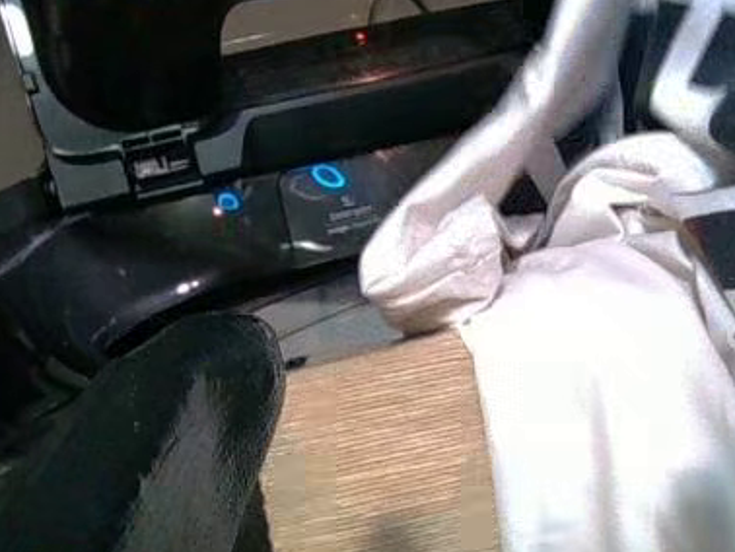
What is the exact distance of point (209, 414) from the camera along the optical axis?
3.19 inches

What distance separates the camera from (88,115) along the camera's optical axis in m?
0.57

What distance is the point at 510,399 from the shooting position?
21.5 centimetres

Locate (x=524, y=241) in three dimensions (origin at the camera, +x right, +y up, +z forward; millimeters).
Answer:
(50, 11, 248)

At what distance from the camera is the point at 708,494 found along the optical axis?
187 mm

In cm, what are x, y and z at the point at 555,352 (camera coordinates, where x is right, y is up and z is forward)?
(5.2, -2.1, 21.4)

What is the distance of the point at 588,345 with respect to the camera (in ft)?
0.70

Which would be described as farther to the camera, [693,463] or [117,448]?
[693,463]

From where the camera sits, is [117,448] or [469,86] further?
[469,86]

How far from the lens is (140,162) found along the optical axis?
590 millimetres

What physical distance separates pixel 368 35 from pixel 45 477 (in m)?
0.58

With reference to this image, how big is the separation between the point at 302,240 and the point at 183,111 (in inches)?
5.02

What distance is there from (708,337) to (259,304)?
47.8 cm

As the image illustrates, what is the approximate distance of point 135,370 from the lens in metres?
0.08

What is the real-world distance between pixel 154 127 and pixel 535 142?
401mm

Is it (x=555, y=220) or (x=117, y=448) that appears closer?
(x=117, y=448)

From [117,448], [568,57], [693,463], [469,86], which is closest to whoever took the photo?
[117,448]

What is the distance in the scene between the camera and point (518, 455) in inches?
8.31

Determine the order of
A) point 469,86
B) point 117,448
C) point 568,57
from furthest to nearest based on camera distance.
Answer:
point 469,86 → point 568,57 → point 117,448

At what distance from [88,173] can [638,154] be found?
0.45 metres

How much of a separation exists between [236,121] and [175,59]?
58 mm

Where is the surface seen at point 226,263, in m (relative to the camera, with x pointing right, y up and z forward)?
(-0.105, 0.009, 0.616)

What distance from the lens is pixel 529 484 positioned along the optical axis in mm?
208
